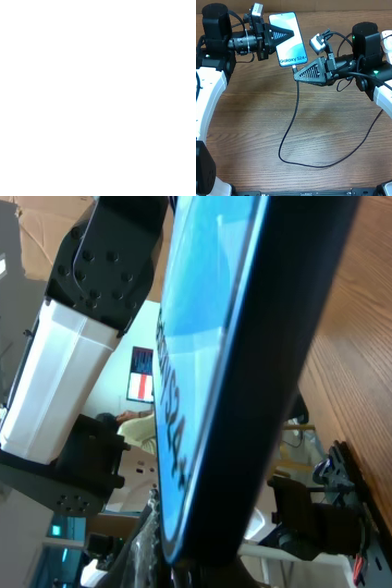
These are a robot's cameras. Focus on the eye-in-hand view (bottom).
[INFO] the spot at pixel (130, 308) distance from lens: 23.1 centimeters
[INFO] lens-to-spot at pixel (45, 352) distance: 26.0 centimeters
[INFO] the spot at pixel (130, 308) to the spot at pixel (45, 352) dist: 7.9 centimeters
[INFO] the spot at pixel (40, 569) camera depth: 422.1 centimeters
